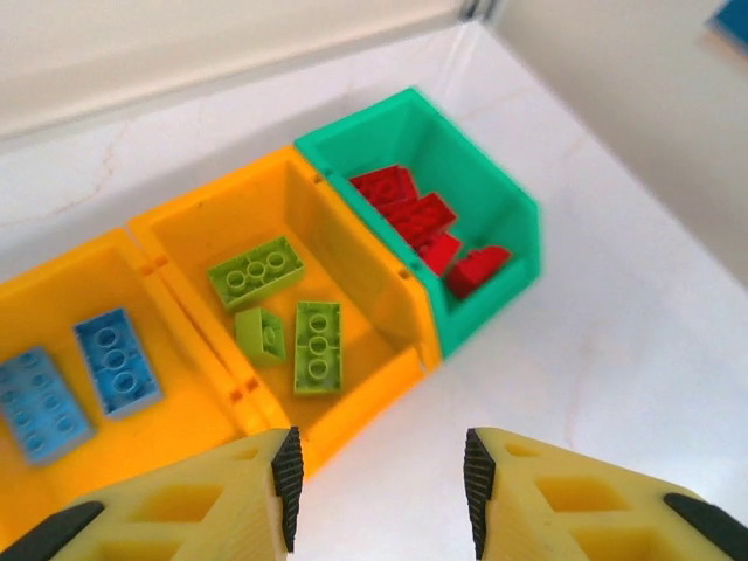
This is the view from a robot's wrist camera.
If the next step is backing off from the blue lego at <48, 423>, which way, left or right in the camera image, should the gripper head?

right

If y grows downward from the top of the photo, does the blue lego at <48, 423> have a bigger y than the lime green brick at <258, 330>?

yes

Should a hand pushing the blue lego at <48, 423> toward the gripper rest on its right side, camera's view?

no

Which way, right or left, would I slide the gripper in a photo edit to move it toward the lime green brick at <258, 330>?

left

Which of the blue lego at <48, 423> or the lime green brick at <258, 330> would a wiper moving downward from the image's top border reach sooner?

the lime green brick

